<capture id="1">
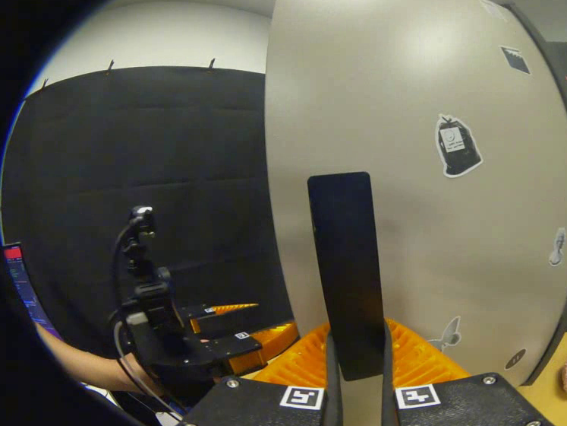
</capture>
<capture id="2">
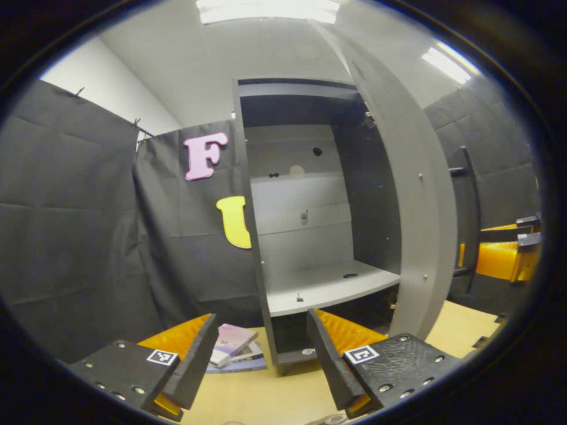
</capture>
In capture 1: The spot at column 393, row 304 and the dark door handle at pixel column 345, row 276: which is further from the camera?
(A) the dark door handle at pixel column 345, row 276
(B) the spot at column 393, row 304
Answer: (B) the spot at column 393, row 304
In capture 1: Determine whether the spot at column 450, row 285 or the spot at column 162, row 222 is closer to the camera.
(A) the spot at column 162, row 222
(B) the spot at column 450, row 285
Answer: (B) the spot at column 450, row 285
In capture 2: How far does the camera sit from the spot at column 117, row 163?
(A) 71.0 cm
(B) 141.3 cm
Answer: (A) 71.0 cm
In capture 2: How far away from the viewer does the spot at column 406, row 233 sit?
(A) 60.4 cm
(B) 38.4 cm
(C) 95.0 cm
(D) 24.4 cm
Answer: (B) 38.4 cm
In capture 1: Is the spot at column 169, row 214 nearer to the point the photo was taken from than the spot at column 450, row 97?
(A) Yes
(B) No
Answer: (B) No
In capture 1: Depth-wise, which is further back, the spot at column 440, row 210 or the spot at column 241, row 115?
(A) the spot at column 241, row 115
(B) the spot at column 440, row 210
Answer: (A) the spot at column 241, row 115
